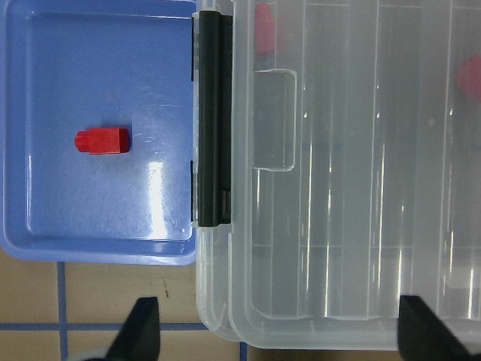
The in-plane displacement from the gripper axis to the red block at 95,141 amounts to 0.197 meters left and 0.046 meters up.
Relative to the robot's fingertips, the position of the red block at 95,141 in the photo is higher.
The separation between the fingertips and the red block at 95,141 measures 0.371 meters.
